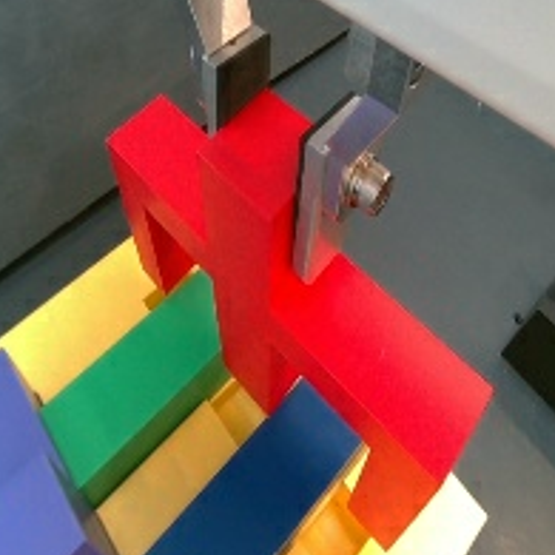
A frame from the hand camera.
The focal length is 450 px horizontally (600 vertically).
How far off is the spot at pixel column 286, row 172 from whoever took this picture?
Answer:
The distance from the camera to the spot at pixel column 286, row 172 is 5.3in.
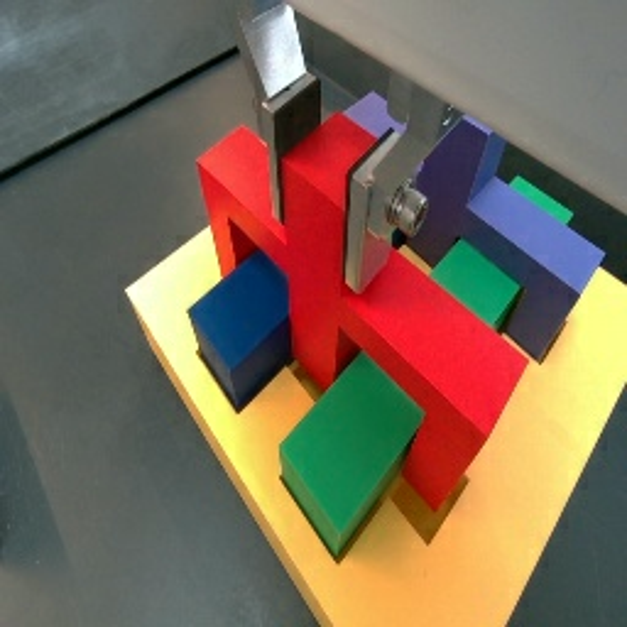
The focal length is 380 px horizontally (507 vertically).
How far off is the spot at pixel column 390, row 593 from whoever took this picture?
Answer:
The distance from the camera to the spot at pixel column 390, row 593 is 6.3in.
